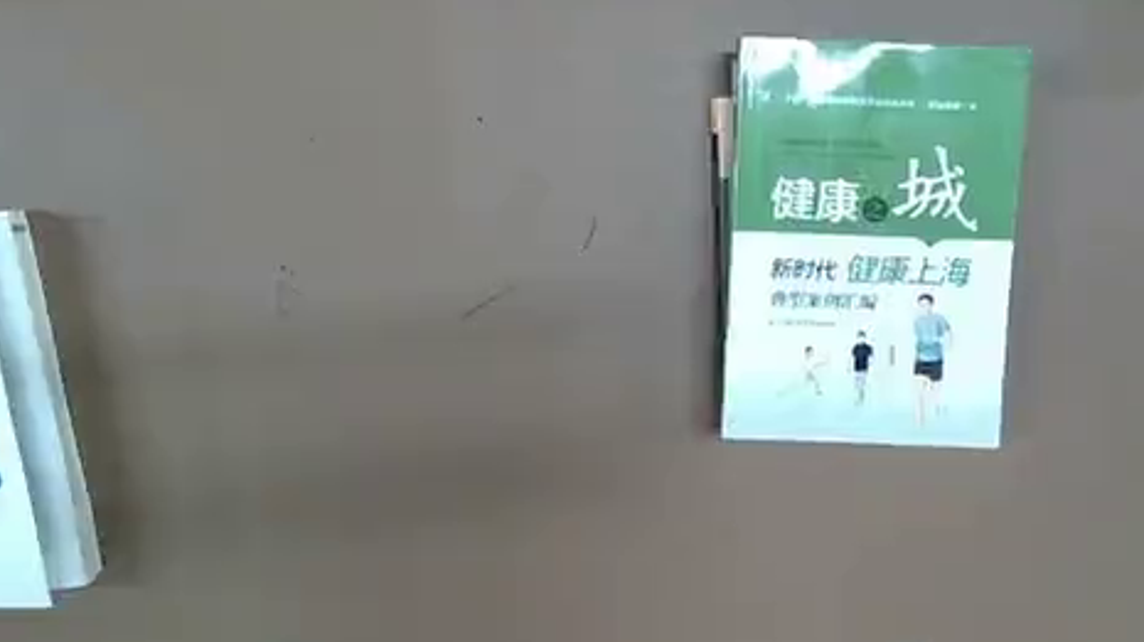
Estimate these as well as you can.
how wide the book at pixel (877, 178) is? No need to be exact. Say it as you would aloud. seventeen centimetres
What would a ruler say the book at pixel (877, 178) is, lengthwise? No need to be exact. Say it as you would aloud. twenty-four centimetres
Looking at this photo, what's the depth of the book at pixel (877, 178)? No need to be exact. Say it as you would aloud. fifty-six centimetres
